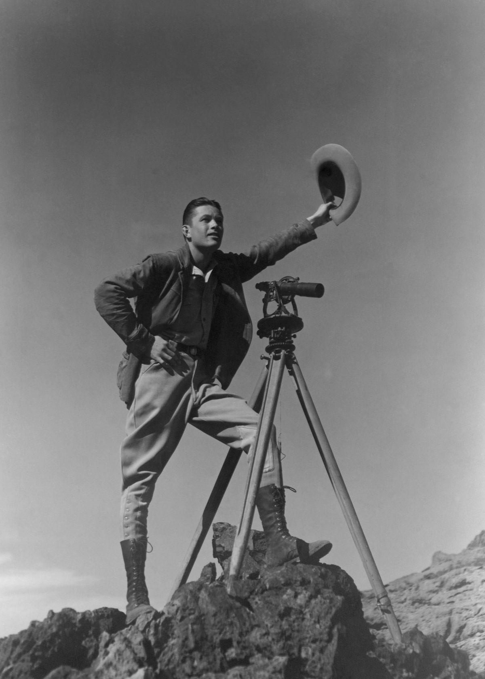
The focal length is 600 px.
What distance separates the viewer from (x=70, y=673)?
3.66 metres

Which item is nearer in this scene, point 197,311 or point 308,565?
point 308,565

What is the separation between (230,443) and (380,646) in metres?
1.78

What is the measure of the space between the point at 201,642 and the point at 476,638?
2.25 m

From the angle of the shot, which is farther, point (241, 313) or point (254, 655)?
point (241, 313)

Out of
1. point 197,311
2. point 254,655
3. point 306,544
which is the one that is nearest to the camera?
point 254,655

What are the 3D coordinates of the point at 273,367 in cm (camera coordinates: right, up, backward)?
(25, -23, -493)

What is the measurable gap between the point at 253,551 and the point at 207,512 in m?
0.48

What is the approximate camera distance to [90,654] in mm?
3891

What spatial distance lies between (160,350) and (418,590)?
3.11 meters

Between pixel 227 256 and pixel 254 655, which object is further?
pixel 227 256

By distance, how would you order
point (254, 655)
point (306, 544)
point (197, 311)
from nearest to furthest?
point (254, 655) → point (306, 544) → point (197, 311)

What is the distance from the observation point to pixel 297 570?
399 centimetres

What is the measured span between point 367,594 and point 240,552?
2201mm

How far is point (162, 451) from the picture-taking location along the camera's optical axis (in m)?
4.84

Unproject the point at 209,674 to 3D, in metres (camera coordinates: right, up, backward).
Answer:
(-0.18, -1.88, -3.37)

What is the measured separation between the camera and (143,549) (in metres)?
4.50

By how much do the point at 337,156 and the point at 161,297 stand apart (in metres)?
2.01

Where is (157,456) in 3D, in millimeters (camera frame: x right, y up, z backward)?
(-676, -934, -4812)

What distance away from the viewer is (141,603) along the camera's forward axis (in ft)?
13.9

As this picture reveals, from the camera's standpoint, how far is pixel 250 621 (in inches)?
143

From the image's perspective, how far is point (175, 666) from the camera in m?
3.46

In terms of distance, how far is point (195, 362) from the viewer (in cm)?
503
